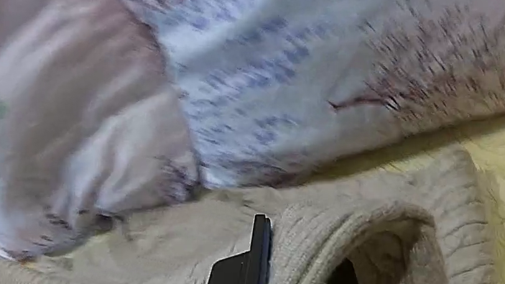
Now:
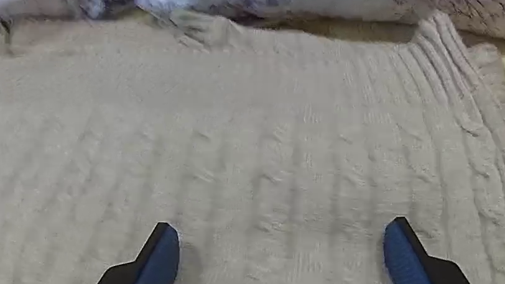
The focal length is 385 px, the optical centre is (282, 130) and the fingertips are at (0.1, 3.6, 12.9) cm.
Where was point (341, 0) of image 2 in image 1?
[342, 146]
